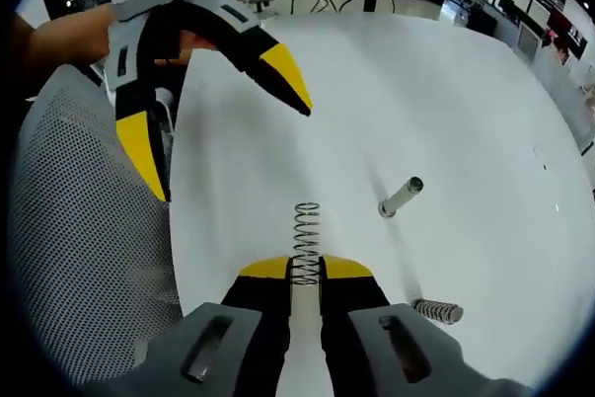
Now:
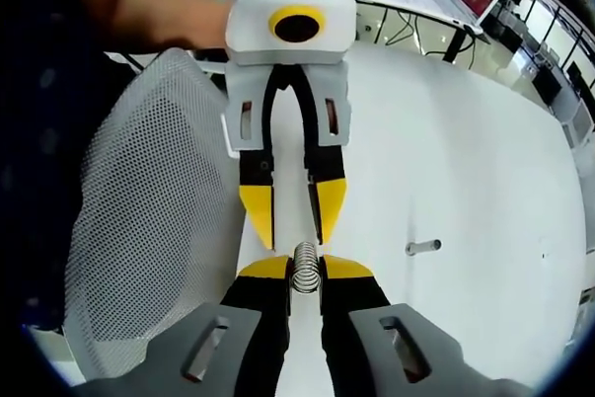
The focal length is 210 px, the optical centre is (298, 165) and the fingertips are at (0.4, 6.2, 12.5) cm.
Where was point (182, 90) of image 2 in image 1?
[74, 104]
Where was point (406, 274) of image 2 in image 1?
[391, 240]
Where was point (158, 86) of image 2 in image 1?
[50, 105]
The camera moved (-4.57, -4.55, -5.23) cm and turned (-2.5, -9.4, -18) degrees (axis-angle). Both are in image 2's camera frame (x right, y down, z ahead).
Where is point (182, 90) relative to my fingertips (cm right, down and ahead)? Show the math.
Same point in image 1: (74, 104)
Lens distortion: too large to triangulate
Depth: about 17.9 cm
Right of the camera: about -11.8 cm
Down from the camera: about -7.6 cm
Offset = (right, down, depth) - fingertips = (-11.8, -7.6, 17.9) - (0.4, 6.2, 12.5) = (-12.2, -13.8, 5.4) cm
Between the fingers? no
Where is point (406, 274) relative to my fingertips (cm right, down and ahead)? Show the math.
Same point in image 1: (391, 240)
Lens distortion: too large to triangulate
Depth: about 20.1 cm
Right of the camera: about 12.9 cm
Down from the camera: about 13.1 cm
Offset = (right, down, depth) - fingertips = (12.9, 13.1, 20.1) - (0.4, 6.2, 12.5) = (12.5, 6.9, 7.6) cm
Between the fingers? no
